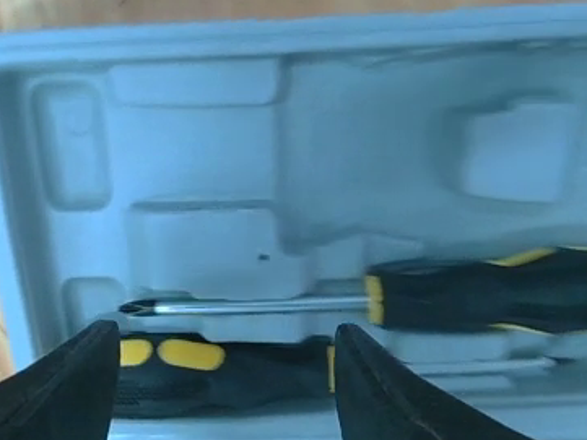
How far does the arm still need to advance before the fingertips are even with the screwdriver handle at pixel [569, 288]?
2.2cm.
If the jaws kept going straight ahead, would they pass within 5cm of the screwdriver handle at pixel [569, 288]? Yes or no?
No.
